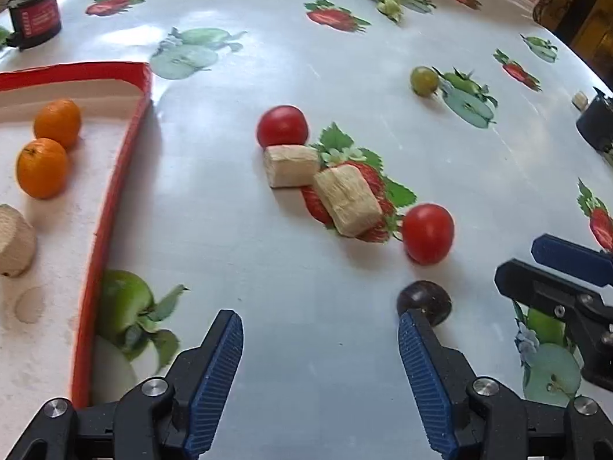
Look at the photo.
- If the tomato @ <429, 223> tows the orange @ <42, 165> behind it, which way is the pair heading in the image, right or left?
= right
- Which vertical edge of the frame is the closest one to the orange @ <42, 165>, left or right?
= left
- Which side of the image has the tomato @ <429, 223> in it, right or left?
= right
